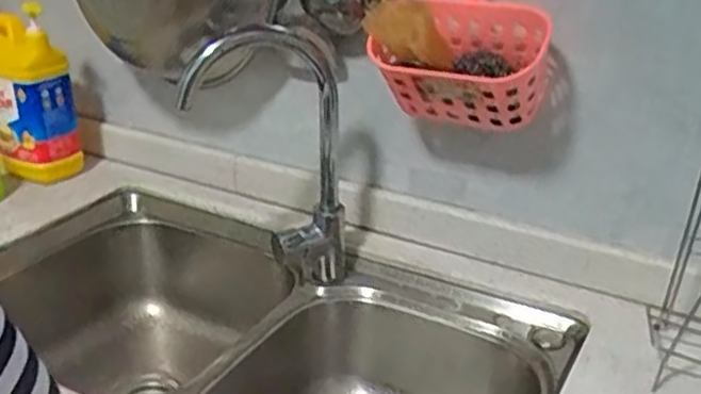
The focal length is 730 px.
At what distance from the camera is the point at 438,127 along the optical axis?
3.001 feet

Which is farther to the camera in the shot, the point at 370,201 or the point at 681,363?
the point at 370,201

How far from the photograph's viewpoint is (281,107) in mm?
1077

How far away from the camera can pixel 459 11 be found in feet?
2.931

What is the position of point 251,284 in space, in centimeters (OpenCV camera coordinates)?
(-15.3, 13.6, 113.7)

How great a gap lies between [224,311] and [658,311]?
656 millimetres

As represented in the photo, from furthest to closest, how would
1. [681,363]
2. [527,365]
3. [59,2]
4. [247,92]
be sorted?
[59,2]
[247,92]
[527,365]
[681,363]

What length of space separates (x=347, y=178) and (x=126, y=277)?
0.408 metres

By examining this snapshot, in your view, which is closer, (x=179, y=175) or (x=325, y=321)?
(x=325, y=321)

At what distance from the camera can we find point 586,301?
919 millimetres

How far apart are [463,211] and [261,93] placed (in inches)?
13.96

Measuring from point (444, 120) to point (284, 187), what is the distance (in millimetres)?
315

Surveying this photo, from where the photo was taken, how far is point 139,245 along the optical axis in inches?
45.64

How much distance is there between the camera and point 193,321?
3.938 ft

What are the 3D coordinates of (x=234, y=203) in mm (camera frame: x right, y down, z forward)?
(-176, 11, 1119)

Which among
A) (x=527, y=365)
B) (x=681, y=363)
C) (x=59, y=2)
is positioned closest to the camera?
(x=681, y=363)

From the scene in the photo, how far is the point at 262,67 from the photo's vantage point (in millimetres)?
1088

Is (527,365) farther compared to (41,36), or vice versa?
(41,36)

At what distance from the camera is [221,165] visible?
116.6 cm

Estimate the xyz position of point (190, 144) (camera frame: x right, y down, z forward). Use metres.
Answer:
(-0.260, -0.086, 1.193)

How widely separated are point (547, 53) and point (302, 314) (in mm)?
461

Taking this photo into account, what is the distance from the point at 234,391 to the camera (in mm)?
1037

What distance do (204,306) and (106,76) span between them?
419 mm
